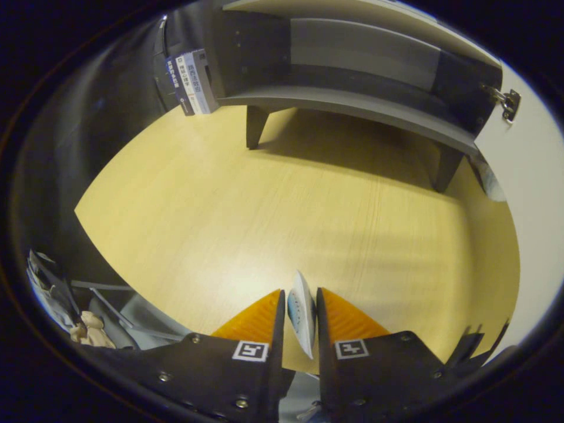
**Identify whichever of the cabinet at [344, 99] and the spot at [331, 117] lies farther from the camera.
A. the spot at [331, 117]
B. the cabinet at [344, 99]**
A.

